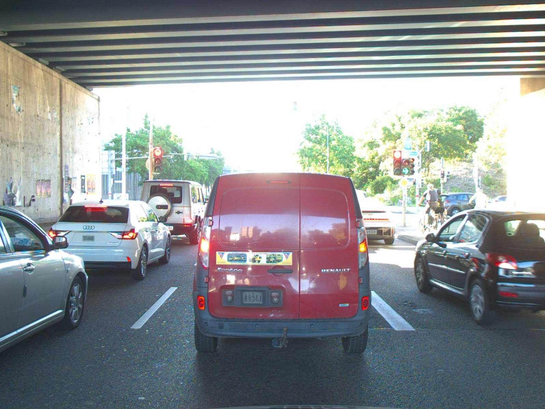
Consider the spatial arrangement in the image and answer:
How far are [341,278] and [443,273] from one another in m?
3.85

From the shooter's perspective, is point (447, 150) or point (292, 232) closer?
point (292, 232)

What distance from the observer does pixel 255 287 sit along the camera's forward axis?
16.7ft

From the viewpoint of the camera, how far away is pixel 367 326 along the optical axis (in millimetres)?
5075

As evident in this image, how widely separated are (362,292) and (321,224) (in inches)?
28.3

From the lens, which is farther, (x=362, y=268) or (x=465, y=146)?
(x=465, y=146)

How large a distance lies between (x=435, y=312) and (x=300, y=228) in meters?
3.43

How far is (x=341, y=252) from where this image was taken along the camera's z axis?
5.10 m

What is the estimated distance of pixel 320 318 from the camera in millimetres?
5060

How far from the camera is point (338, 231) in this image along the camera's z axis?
5.10m

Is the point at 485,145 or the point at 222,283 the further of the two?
the point at 485,145

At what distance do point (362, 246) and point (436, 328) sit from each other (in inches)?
89.1

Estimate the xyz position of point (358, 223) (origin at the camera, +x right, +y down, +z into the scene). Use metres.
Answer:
(0.81, 0.17, 5.13)

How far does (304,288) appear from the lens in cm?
504

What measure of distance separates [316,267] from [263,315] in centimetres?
64

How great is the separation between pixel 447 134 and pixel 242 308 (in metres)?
68.4

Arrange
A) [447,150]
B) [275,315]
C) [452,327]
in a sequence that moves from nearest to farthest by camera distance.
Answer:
1. [275,315]
2. [452,327]
3. [447,150]

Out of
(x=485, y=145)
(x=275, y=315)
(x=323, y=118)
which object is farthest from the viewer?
(x=323, y=118)

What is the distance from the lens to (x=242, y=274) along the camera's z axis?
5076 millimetres

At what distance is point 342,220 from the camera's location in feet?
16.8

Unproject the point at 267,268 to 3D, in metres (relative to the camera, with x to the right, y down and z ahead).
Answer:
(-0.05, 0.56, 5.07)

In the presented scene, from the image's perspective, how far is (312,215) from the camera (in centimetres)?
512

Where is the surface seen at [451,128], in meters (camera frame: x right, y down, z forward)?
(22.43, -9.09, 68.55)
